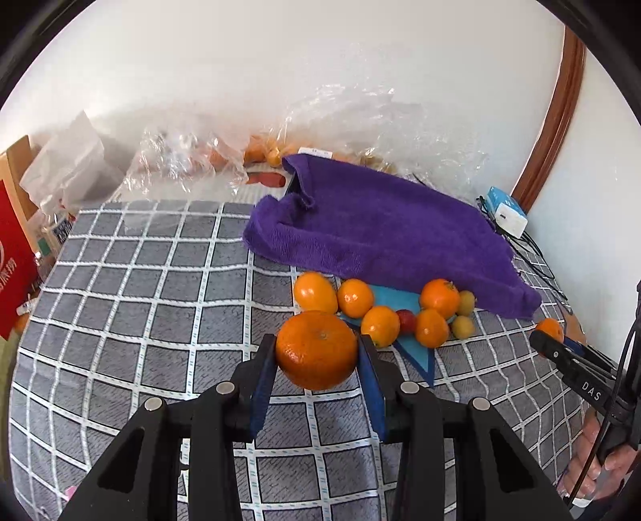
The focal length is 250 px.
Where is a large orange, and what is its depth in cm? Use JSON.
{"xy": [317, 350], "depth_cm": 9.9}
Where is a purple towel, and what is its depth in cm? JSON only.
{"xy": [361, 223], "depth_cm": 30.3}
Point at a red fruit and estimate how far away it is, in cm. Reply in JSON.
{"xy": [408, 321], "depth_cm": 20.2}
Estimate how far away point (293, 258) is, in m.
0.23
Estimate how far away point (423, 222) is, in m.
0.35
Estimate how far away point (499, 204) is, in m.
0.43
